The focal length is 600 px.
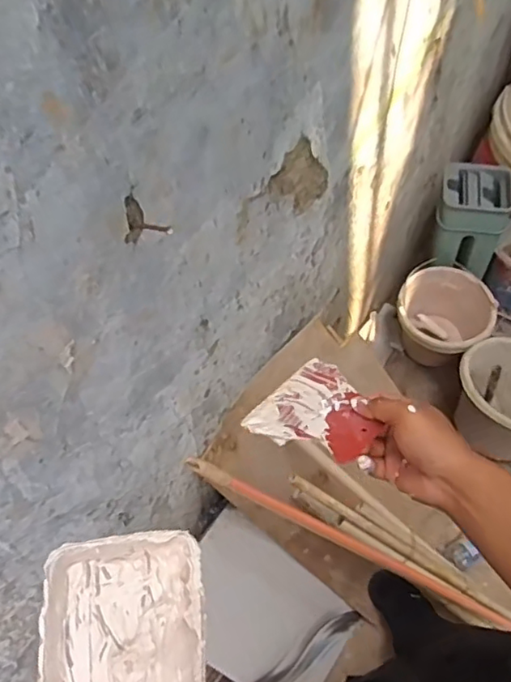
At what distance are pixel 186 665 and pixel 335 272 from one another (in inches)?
35.94

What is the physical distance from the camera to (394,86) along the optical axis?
1.10 metres

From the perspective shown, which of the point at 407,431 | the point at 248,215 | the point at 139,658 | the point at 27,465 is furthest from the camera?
the point at 248,215

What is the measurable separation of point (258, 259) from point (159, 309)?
229 mm

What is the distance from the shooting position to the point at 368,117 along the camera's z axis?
1.04m

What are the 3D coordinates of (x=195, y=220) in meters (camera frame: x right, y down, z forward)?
(-0.064, -0.129, 0.688)

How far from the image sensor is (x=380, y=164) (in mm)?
1186

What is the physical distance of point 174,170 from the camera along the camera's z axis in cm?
61.5

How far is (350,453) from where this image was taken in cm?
52.2

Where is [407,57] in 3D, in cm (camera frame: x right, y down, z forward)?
(27.2, -49.4, 110.8)

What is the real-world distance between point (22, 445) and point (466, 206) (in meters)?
1.30

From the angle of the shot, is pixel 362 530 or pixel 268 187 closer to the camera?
pixel 268 187

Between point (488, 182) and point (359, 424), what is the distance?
1.26 meters

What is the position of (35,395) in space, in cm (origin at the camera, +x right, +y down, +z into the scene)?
(-19.9, 5.2, 56.0)

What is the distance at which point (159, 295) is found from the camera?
0.68 metres

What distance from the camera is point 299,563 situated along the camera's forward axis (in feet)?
4.05

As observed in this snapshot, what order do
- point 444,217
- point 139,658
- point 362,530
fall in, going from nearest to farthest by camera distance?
point 139,658 < point 362,530 < point 444,217

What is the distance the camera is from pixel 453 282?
1.66m

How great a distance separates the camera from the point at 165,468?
868 mm

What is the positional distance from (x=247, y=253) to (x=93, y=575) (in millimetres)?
489

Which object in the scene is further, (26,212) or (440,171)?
(440,171)

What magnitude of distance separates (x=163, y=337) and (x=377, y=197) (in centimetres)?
72.9

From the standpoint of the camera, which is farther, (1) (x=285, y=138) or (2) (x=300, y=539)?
(2) (x=300, y=539)
